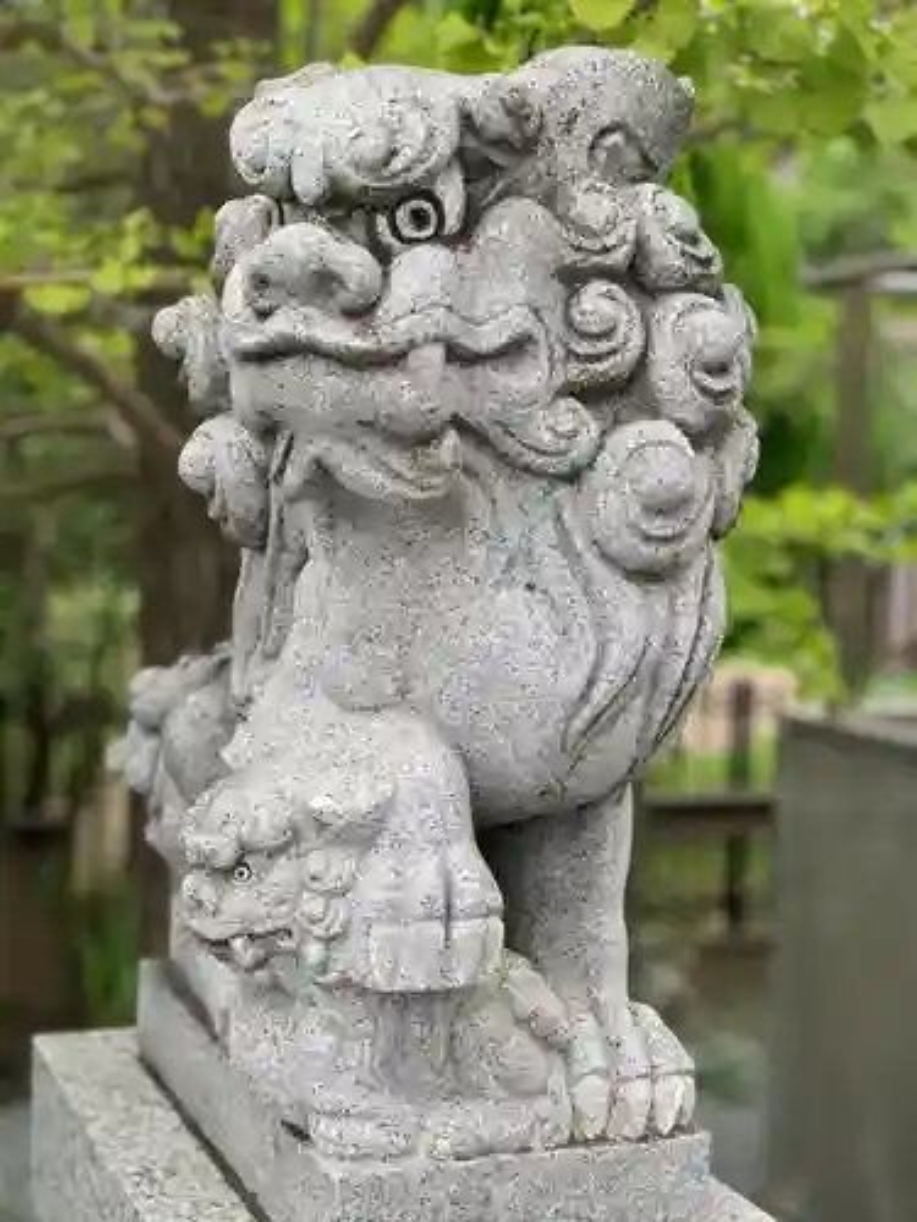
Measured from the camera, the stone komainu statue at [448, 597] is 2.16 metres away.
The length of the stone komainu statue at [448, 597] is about 0.76 metres.
